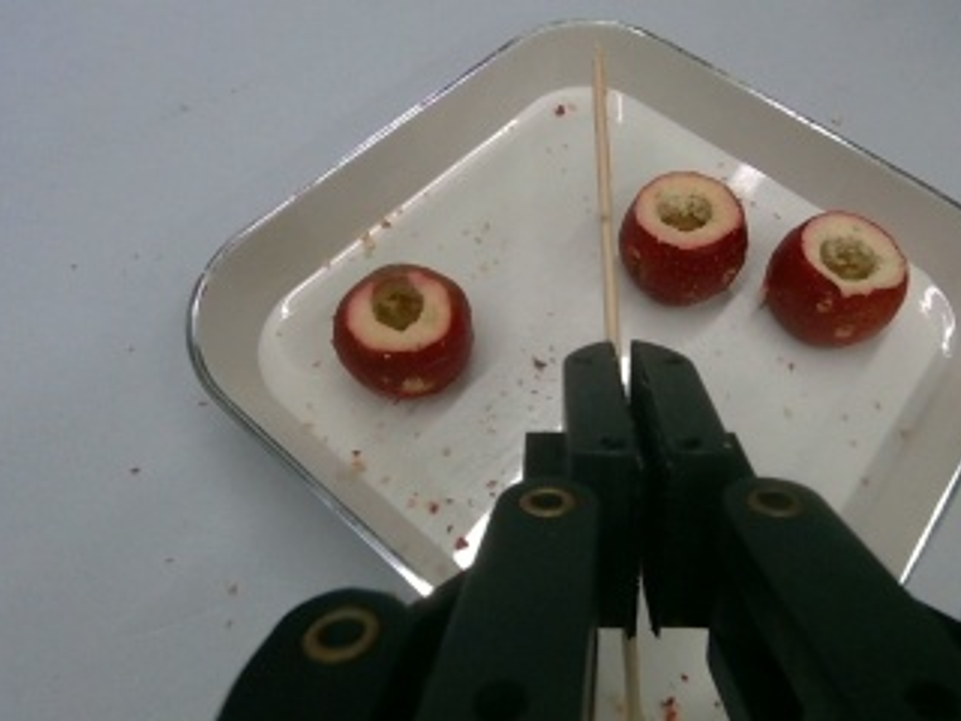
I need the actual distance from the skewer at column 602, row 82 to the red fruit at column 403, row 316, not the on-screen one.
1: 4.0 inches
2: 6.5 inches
1: 4.0 inches
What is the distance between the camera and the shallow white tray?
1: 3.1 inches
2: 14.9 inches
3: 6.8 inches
3: 6.8 inches
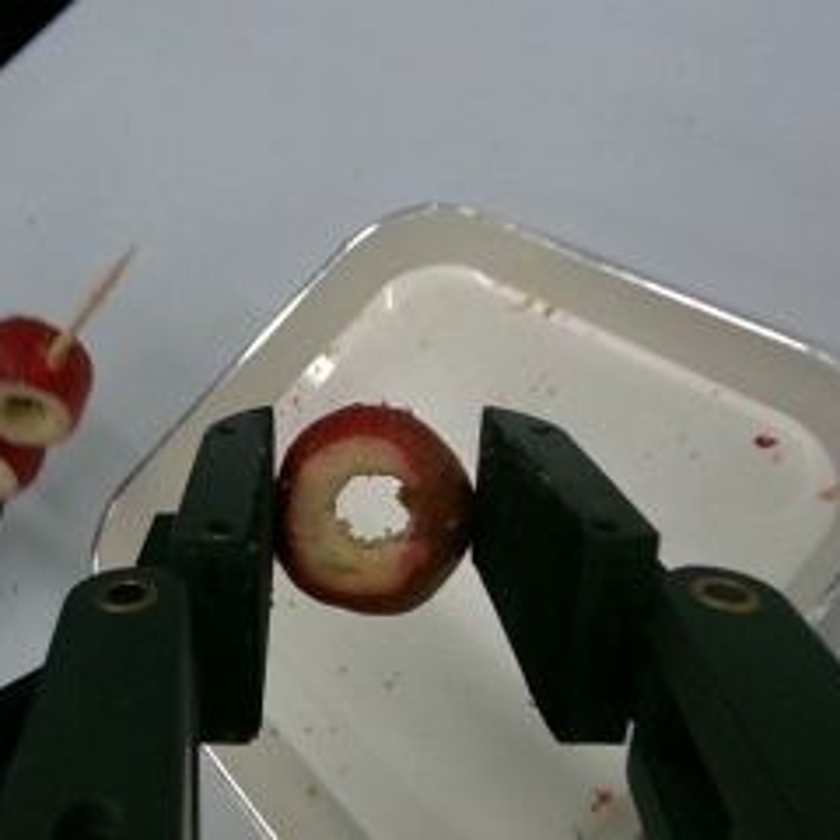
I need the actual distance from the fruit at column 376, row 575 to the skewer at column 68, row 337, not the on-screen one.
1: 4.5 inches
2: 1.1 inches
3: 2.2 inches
1: 4.5 inches
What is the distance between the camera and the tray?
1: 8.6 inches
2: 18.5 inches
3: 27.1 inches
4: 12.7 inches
1: 8.6 inches
